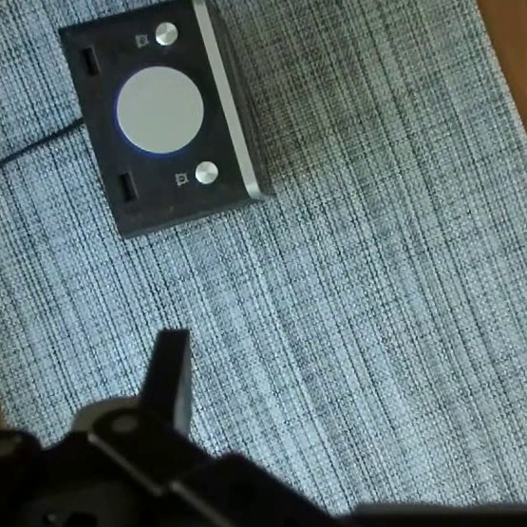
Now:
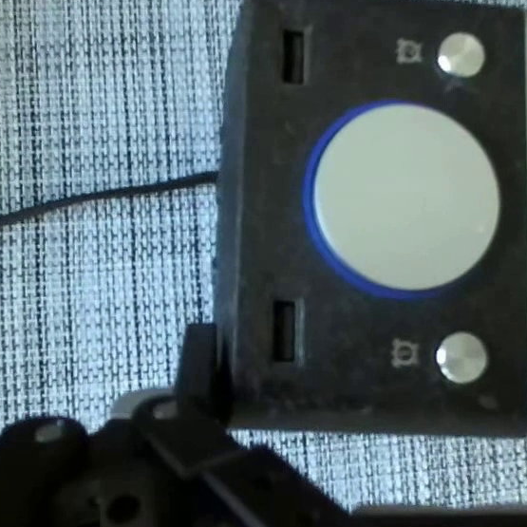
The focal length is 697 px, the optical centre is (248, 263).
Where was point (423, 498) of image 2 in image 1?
[248, 244]
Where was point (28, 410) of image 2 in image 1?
[30, 260]
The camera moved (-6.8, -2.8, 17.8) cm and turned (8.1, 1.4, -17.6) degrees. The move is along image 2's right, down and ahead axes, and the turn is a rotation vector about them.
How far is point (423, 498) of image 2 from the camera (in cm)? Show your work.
Same point in image 1: (248, 244)
Lens distortion: small
With the camera's turn undone = (248, 244) rotated by (-8.1, -1.4, 17.6) degrees = (222, 340)
Disparity in x = 222 - 423 = -201 px
Pixels from centre = 222 - 248 = -26 px
Depth = (focal length × move right - pixels from centre × move ahead) / disparity = (697 × (-6.8) - (-26) × 17.8) / (-201) = (-4739.6 - (-462.8)) / (-201) = -4276.8 / (-201) = 21.3 cm
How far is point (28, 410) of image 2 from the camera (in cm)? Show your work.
Same point in image 1: (30, 260)
Lens distortion: small
With the camera's turn undone = (30, 260) rotated by (-8.1, -1.4, 17.6) degrees = (7, 288)
Disparity in y = 288 - 410 = -122 px
Pixels from centre = 288 - 263 = 25 px
Depth = (focal length × move down - pixels from centre × move ahead) / disparity = (697 × (-2.8) - 25 × 17.8) / (-122) = (-1951.6 - 445) / (-122) = -2396.6 / (-122) = 19.6 cm
